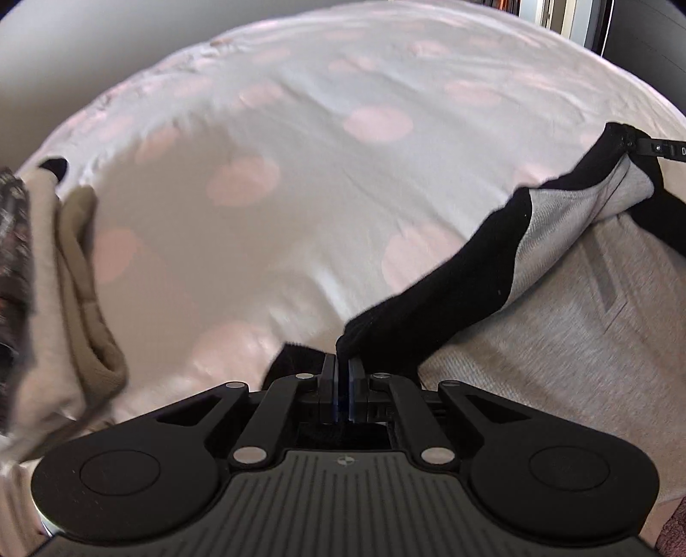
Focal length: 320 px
Checking: how far is the surface at (380,82) from my camera right now? No need to be exact. Spell it out.
Thirty-five centimetres
which one is more distant the surface at (223,164) or the surface at (400,240)
The surface at (223,164)
How distant is the surface at (400,240) from the surface at (410,191)? No need to be exact. Spell it out.
Five centimetres
What distance separates the surface at (410,191) from the camera? No need to be exact. Spell it out.
Twenty-four centimetres
For this image, determine the depth of the surface at (364,241). No need to be exact. Spell it out.
Twenty-two centimetres
How far away from the viewer does the surface at (575,244) sit? No need to be exact. Spell it out.
Twenty centimetres
Depth of the surface at (310,338) from the viewer? No need to be exact. Spell it out.
Nineteen centimetres
